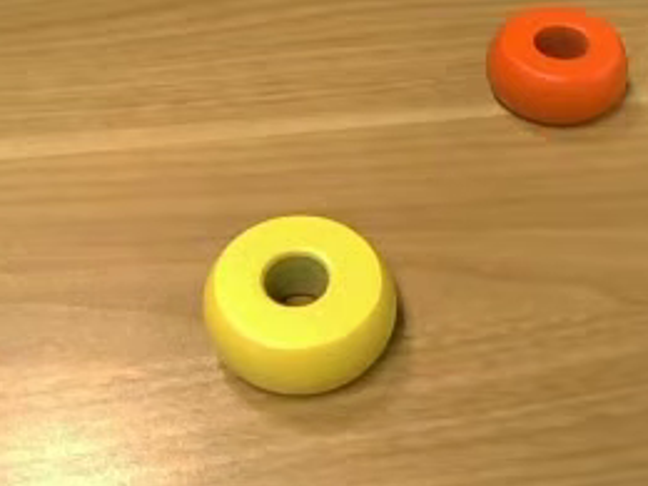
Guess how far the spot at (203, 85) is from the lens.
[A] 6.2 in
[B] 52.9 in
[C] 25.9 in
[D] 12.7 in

D

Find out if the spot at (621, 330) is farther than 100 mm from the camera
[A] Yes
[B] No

A

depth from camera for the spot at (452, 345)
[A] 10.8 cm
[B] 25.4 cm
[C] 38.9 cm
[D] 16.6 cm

B

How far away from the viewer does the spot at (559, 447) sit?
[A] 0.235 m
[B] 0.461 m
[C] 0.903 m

A

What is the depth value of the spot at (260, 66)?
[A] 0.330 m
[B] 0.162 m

A

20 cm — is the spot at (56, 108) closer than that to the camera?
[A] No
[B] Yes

A

